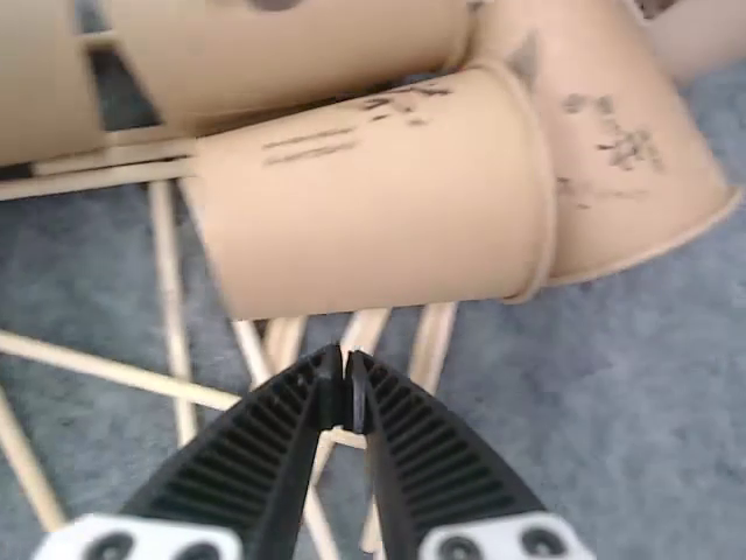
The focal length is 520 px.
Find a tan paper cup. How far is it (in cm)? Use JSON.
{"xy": [408, 195], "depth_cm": 13.1}
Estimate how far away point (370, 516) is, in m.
0.189
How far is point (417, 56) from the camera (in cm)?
15.4
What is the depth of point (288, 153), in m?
0.132
